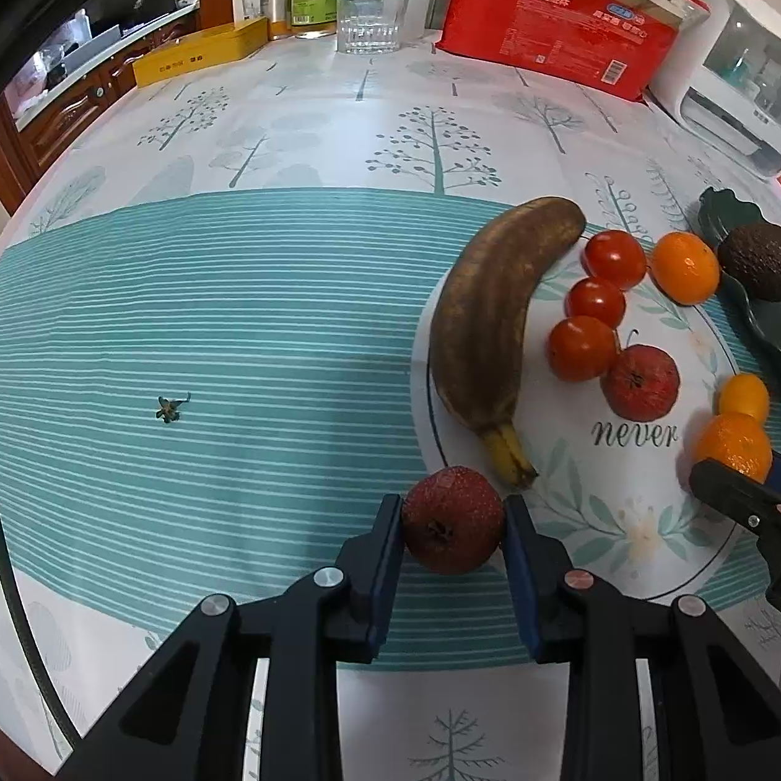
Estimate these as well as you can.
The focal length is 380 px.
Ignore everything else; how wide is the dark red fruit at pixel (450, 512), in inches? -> 1.2 in.
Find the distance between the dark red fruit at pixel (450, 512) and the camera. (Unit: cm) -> 10.1 cm.
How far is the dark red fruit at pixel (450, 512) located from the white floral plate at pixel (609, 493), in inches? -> 3.2 in.
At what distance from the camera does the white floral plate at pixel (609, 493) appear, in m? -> 0.146 m.
